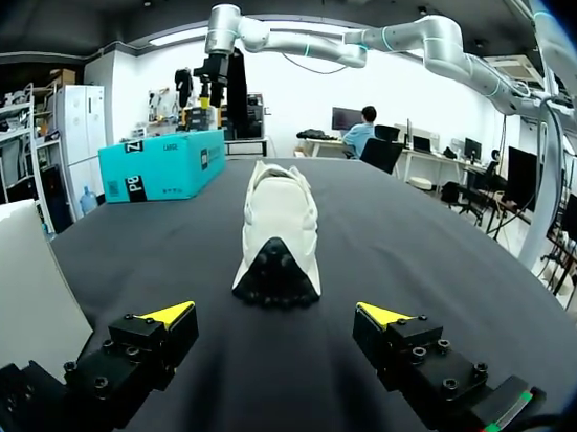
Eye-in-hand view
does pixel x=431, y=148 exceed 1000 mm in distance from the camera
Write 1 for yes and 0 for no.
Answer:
1
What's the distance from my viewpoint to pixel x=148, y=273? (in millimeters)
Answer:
It's 231 mm away.
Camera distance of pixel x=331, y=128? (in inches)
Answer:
Depth: 121.5 in.
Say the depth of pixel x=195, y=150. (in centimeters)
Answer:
About 49.6 cm.
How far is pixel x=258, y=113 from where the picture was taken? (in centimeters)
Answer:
Estimated at 263.5 cm.
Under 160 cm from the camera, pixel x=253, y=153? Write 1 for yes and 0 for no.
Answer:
0
